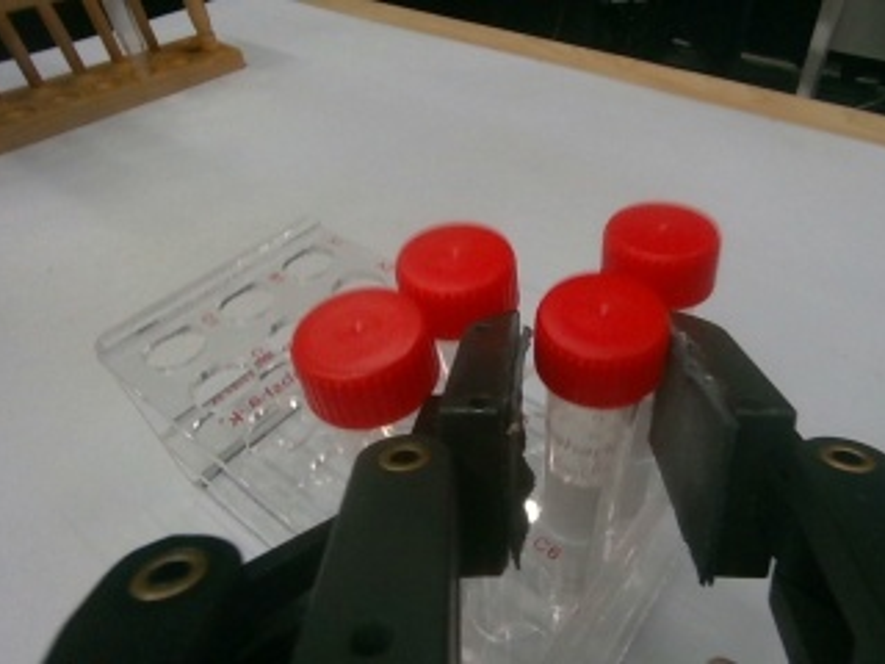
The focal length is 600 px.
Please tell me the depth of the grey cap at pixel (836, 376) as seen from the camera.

Not found

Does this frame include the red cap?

Yes

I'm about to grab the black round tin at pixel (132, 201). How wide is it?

Not found

